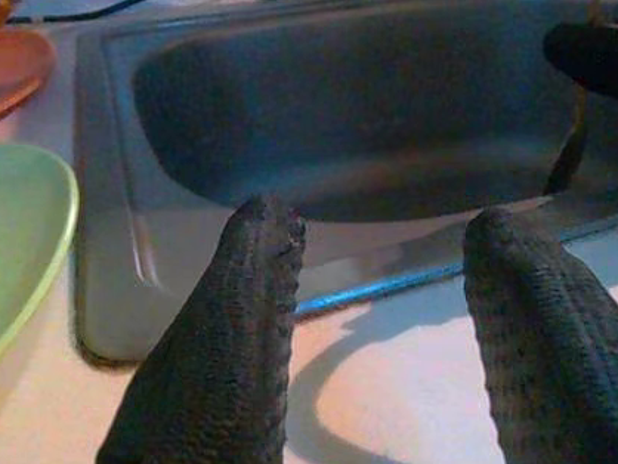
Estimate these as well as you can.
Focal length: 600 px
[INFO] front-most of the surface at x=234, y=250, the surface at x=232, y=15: surface at x=234, y=250
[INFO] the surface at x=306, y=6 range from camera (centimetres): 54.3
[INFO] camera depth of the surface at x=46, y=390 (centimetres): 15.9
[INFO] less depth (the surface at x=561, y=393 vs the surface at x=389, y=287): surface at x=561, y=393
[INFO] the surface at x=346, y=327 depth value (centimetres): 16.8
